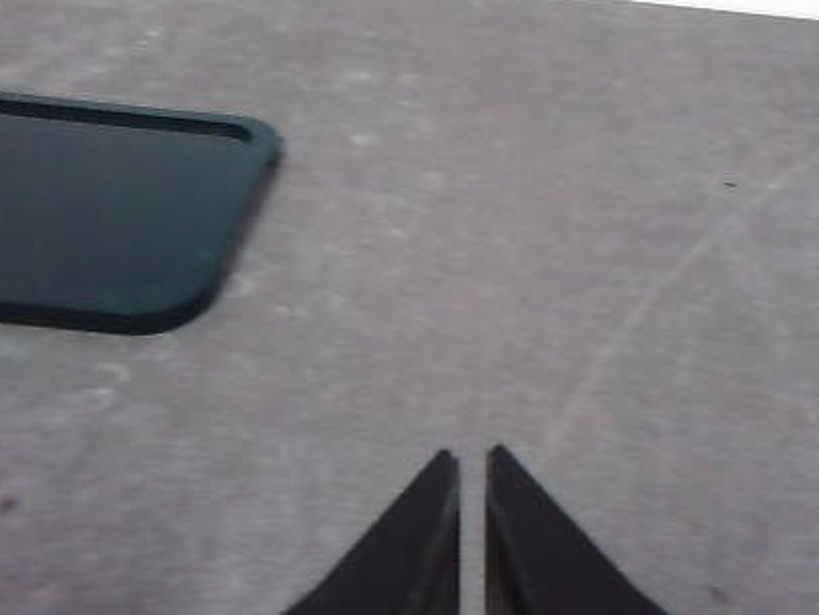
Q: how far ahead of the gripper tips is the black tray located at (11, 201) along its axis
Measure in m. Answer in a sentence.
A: To be level with the black tray located at (11, 201), the gripper must still advance 0.246 meters.
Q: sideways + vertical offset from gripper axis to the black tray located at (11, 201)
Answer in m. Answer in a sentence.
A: To center the black tray located at (11, 201) on the tool axis, the gripper moves 0.184 meters to the left and 0.037 meters down.
